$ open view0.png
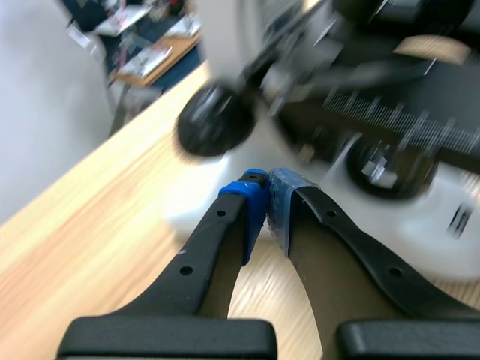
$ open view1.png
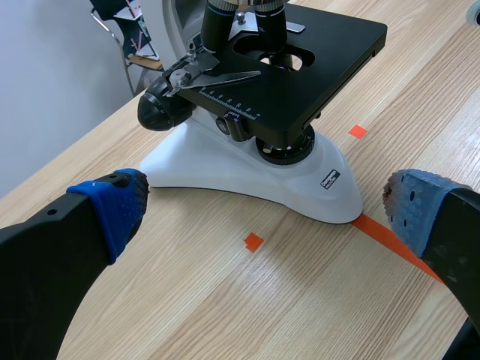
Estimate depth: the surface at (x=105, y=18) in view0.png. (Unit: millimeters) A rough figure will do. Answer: 925 mm
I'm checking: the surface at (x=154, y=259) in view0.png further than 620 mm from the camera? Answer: no
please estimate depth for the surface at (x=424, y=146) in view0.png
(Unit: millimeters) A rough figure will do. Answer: 113 mm
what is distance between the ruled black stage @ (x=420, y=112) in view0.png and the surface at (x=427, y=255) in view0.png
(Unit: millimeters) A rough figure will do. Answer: 144 mm
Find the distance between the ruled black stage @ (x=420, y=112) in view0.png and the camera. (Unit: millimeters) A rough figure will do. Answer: 120 mm
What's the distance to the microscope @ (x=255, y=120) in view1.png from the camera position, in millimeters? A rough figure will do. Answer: 205 mm
